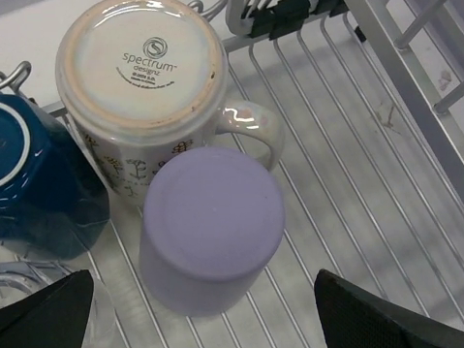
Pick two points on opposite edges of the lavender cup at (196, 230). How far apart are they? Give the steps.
Real span ≈ 5.7 cm
Endpoints: (143, 226), (281, 238)
Apparent span = √((281 - 143)² + (238 - 226)²) = 139 px
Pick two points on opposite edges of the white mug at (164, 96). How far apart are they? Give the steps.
Real span ≈ 8.2 cm
Endpoints: (85, 142), (226, 62)
Apparent span = √((226 - 85)² + (142 - 62)²) = 162 px
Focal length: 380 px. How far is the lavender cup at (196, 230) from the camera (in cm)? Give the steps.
Depth = focal length · real span / apparent span = 380 · 5.7 / 139 = 15.6 cm
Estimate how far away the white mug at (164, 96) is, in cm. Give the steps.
Depth = focal length · real span / apparent span = 380 · 8.2 / 162 = 19.2 cm
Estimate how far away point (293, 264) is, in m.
0.332
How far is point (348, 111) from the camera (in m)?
0.367
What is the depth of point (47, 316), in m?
0.107
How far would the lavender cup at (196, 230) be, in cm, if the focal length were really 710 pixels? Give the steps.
Depth = focal length · real span / apparent span = 710 · 5.7 / 139 = 29.1 cm
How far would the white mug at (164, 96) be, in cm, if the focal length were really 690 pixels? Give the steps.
Depth = focal length · real span / apparent span = 690 · 8.2 / 162 = 34.9 cm
